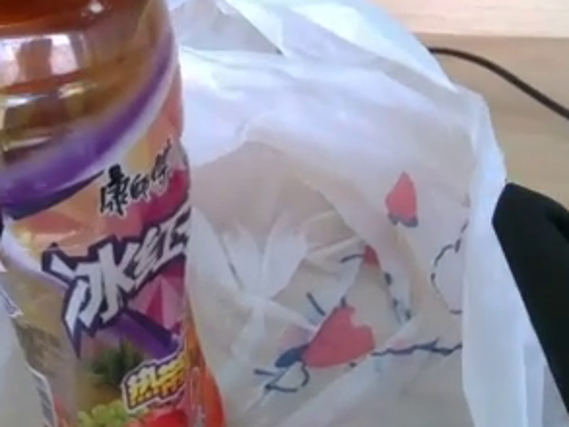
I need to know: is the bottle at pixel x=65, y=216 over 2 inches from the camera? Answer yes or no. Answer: Yes
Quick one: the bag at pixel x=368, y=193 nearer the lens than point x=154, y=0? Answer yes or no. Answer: No
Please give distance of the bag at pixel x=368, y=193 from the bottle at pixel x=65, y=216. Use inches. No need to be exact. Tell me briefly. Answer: Roughly 8 inches in a straight line.
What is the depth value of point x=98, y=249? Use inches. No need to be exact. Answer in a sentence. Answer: Its depth is about 6 inches.
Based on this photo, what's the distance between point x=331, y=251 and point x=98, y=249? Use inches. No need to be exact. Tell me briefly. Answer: roughly 7 inches
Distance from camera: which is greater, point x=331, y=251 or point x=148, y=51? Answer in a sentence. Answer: Point x=331, y=251 is more distant.
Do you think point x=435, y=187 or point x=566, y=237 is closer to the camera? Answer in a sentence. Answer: Point x=566, y=237 is in front.
